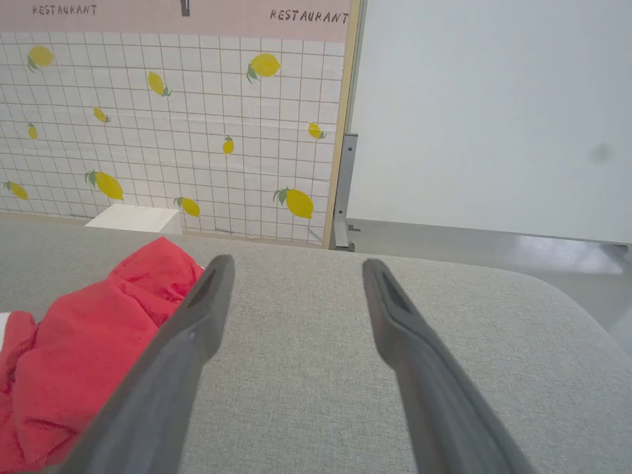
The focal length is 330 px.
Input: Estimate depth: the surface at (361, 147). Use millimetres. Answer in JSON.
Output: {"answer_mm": 1069}
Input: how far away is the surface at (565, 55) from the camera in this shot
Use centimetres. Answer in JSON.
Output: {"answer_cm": 92.3}
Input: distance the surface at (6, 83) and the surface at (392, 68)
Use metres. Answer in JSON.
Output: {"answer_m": 1.096}
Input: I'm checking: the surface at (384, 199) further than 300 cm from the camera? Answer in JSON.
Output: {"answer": false}
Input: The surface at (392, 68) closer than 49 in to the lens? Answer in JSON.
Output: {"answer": true}
